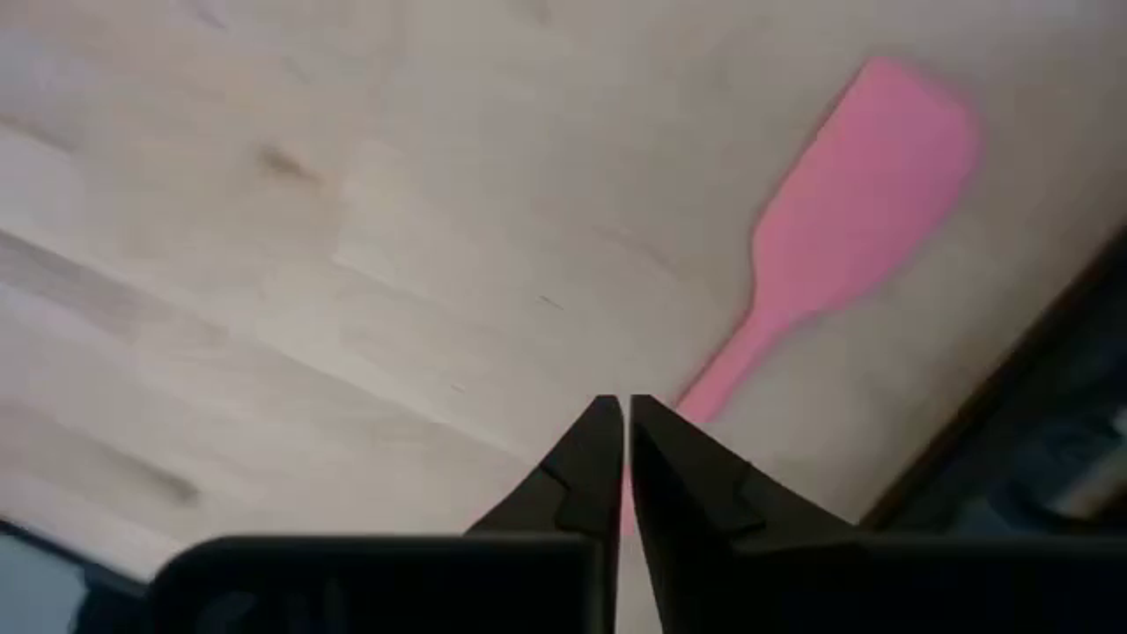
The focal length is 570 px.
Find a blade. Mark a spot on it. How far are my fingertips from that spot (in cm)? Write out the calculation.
Where the fingertips would meet: at (622, 418), depth ~ 10.9 cm
Blade: at (872, 168), depth ~ 15.8 cm
Forward = object depth - fingertip depth = 15.8 - 10.9 = 4.9 cm
Right of the fingertips ~ 7.5 cm
Down from the fingertips ~ -6.1 cm
Distance = sqrt(forward**2 + right**2 + down**2) = sqrt(4.9**2 + 7.5**2 + (-6.1)**2) = 10.8 cm
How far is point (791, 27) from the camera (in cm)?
14.9
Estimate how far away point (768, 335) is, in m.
0.186
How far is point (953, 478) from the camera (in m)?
0.182
